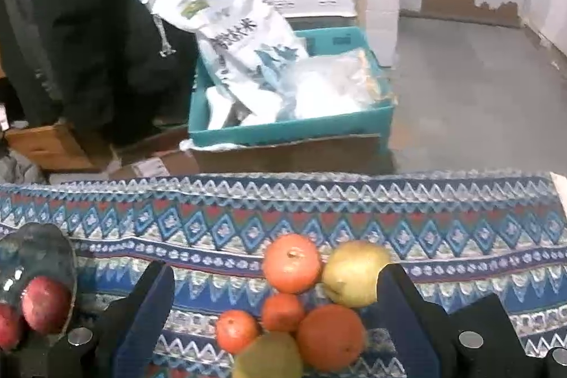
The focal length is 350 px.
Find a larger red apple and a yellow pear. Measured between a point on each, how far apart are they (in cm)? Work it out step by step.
Larger red apple: pixel (45, 298), depth: about 33.5 cm
Yellow pear: pixel (352, 269), depth: about 32.2 cm
Gap in the image plane: about 35.3 cm
Depth gap = 33.5 - 32.2 = 1.3 cm
Total distance = sqrt(gap in the image plane^2 + depth gap^2) = sqrt(35.3^2 + 1.3^2) = 35.3 cm
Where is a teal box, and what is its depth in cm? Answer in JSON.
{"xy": [330, 40], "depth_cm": 70.9}
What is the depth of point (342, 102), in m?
0.58
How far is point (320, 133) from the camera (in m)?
0.58
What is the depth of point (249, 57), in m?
0.58
